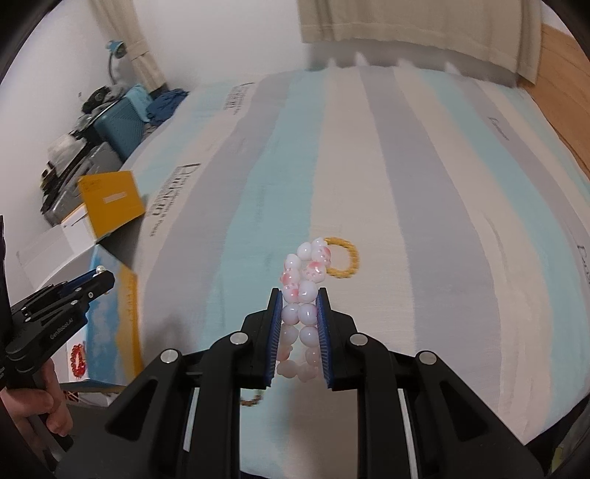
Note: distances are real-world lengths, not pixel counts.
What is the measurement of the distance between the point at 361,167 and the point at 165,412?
484 mm

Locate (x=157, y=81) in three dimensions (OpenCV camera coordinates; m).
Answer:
(-0.790, -0.873, 0.829)

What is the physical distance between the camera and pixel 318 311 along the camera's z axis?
0.11 metres

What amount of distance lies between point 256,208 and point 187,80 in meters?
1.13

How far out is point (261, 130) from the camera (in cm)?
62.3

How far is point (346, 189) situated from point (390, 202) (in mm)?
86

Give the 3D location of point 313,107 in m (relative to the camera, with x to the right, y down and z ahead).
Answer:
(0.039, -0.436, 0.655)

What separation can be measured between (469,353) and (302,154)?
50.9 cm

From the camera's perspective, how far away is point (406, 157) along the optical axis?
0.45 meters

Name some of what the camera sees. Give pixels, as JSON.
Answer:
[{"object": "yellow beaded bracelet", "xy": [342, 258]}, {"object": "pink-and-white beaded bracelet", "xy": [304, 290]}]

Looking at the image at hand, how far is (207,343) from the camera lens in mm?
285

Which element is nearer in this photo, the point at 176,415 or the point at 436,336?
the point at 176,415

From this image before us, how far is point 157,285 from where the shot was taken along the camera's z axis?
1.155 ft

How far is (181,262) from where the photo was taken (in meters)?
0.37

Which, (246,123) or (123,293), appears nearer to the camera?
(123,293)

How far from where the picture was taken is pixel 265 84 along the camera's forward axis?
82.3 centimetres

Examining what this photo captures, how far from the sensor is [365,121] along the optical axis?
1.868 feet
